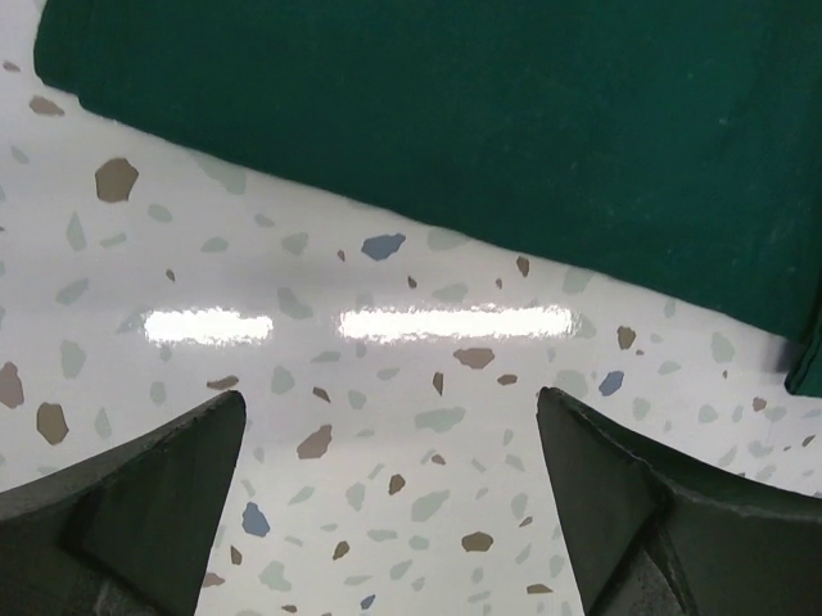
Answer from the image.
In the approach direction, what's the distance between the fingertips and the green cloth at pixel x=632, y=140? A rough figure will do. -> Approximately 5in
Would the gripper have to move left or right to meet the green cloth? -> Right
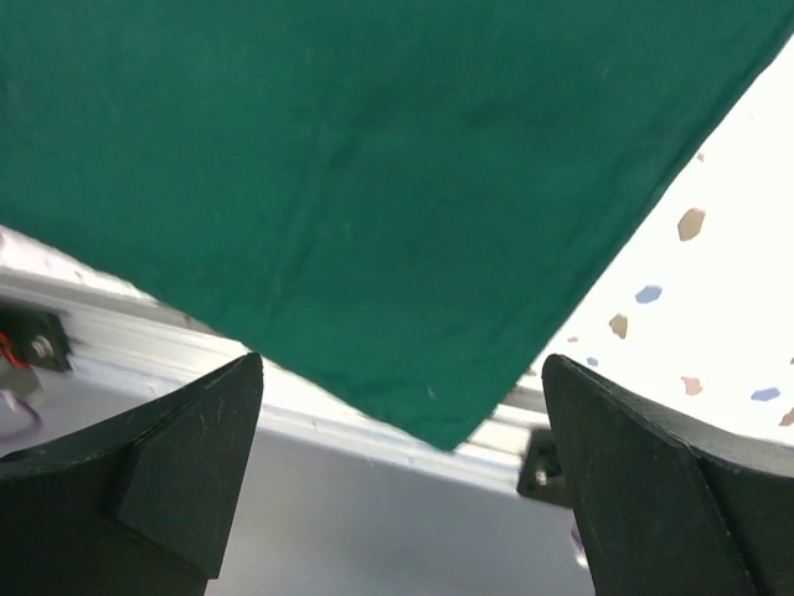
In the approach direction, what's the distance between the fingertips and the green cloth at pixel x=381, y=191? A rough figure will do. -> Approximately 6in
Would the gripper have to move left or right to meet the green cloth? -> Left
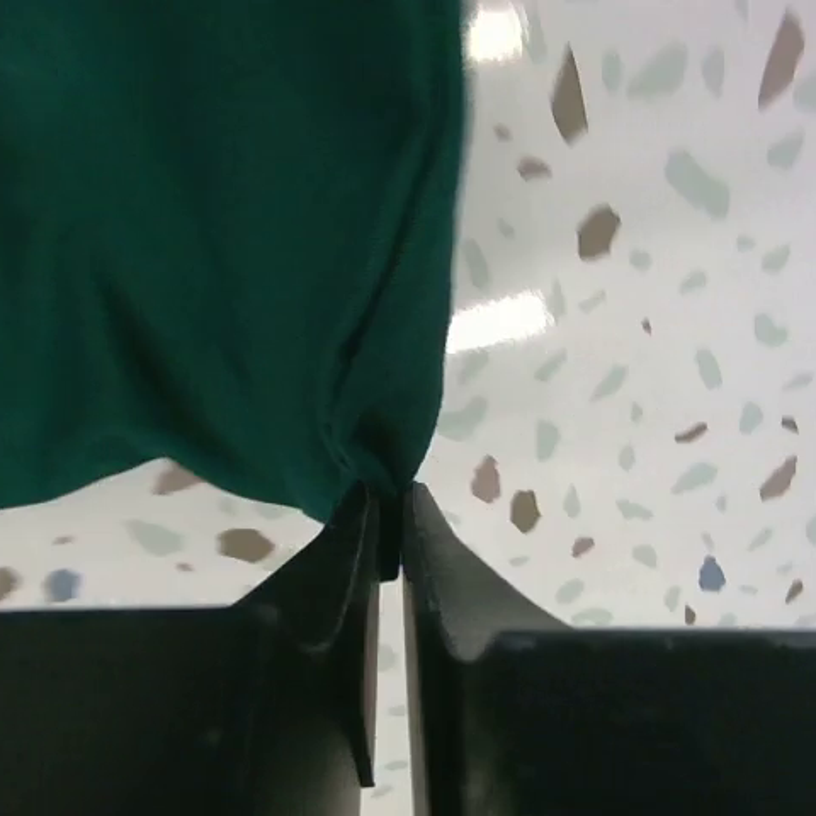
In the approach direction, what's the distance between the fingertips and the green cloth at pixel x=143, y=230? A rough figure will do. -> Approximately 4in
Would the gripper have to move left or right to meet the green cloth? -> Left
